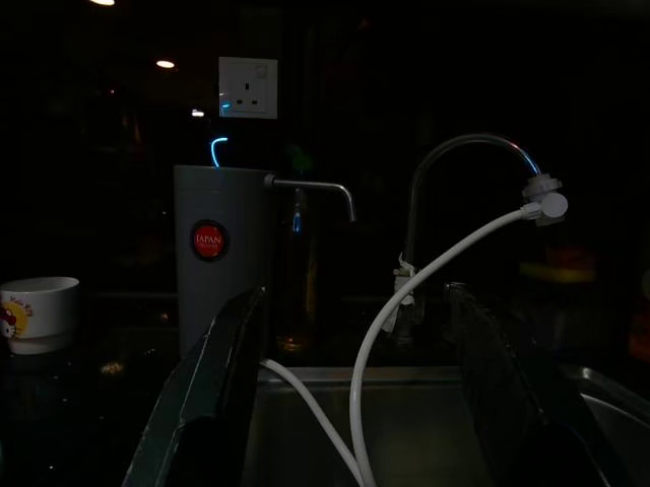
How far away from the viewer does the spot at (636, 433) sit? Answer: 15.9 inches
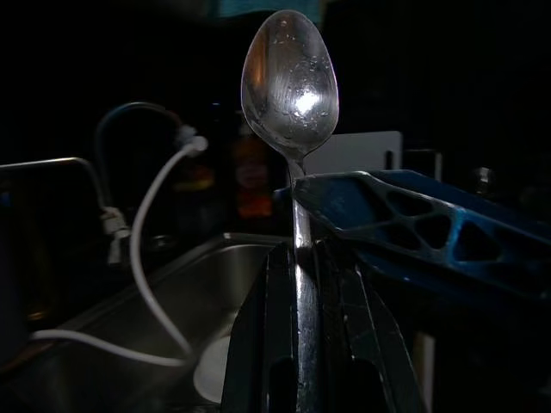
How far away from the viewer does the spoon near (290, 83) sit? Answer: 5.2 inches
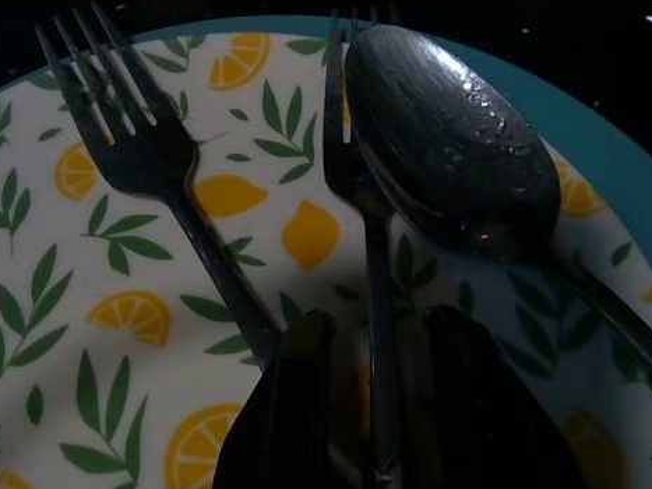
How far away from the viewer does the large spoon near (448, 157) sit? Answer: 4.6 inches
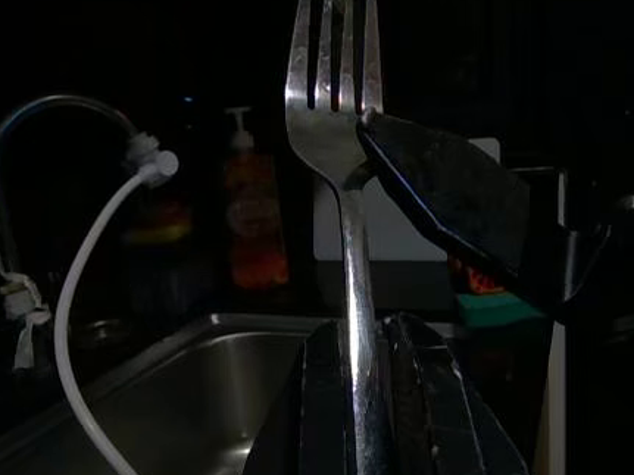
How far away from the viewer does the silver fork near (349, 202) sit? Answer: 4.9 inches
